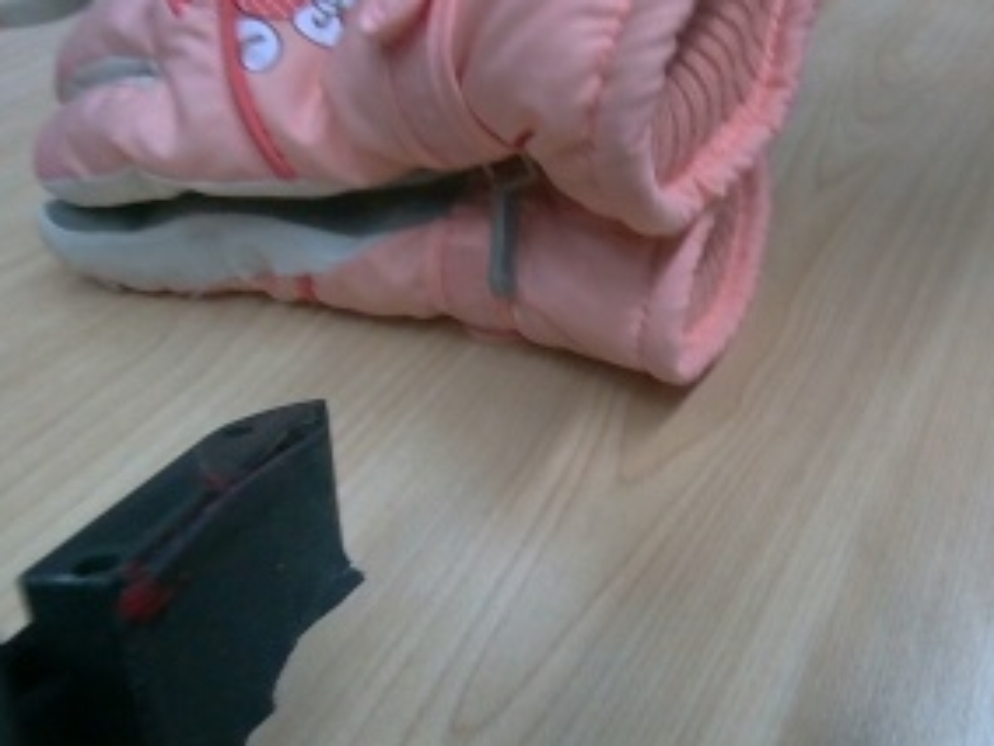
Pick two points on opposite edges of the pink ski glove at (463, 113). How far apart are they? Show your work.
Real span ≈ 16.9 cm
Edge pixels: (57, 113), (782, 113)
Span in the image = 782 − 57 = 725 px
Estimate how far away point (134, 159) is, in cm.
16.9
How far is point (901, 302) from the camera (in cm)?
19.8
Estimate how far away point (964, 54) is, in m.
0.302
